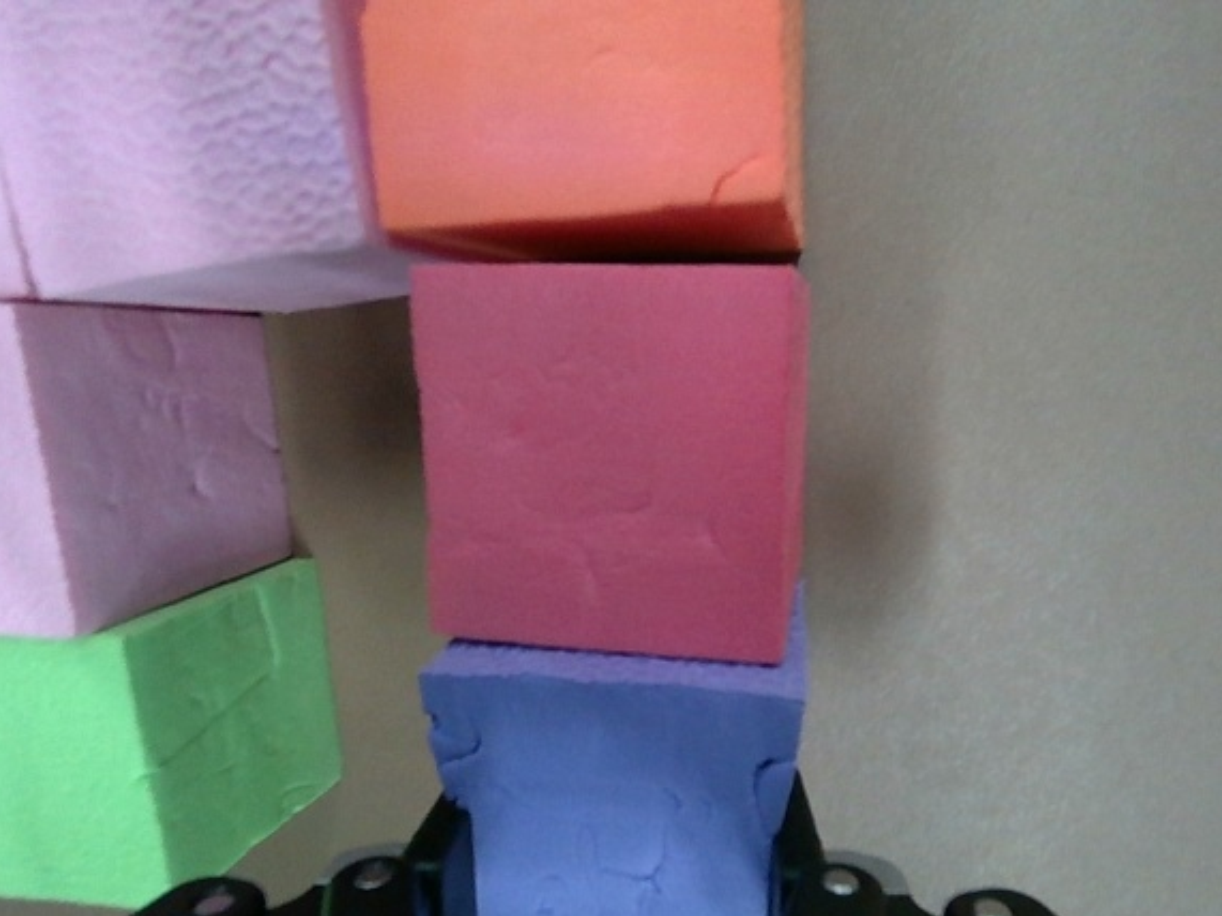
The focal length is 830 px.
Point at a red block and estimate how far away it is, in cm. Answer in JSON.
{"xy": [608, 486], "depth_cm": 12.3}
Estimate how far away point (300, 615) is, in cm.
20.0
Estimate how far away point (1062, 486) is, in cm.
17.0
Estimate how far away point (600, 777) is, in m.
0.129
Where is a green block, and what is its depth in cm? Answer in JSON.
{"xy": [150, 739], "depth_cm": 15.8}
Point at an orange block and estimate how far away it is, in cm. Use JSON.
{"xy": [578, 118], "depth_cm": 11.5}
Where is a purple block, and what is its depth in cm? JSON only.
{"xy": [608, 833], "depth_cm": 13.1}
